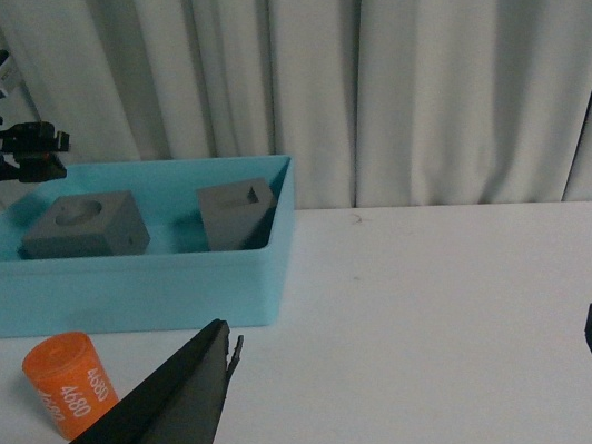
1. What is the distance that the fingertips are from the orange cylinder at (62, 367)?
~0.331 m
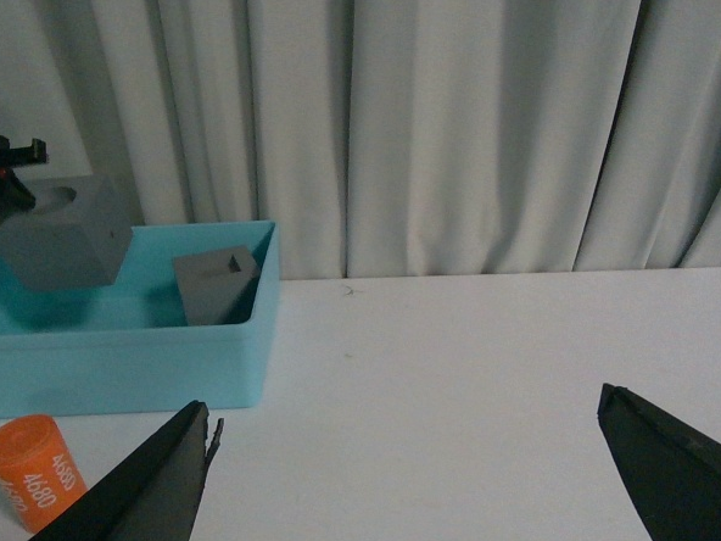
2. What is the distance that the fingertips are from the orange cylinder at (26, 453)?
~0.329 m
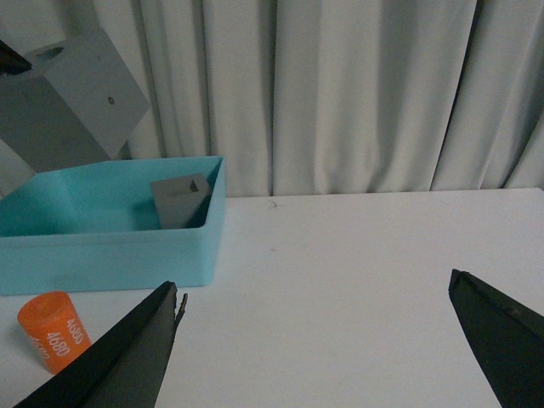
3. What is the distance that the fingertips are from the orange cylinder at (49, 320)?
~0.329 m
